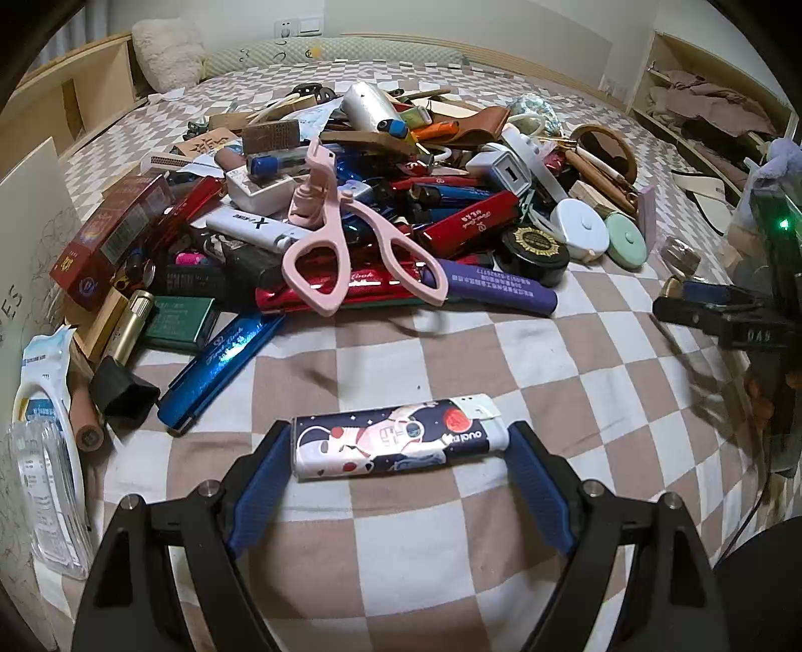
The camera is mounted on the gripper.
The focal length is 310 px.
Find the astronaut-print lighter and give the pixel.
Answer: x=399, y=437
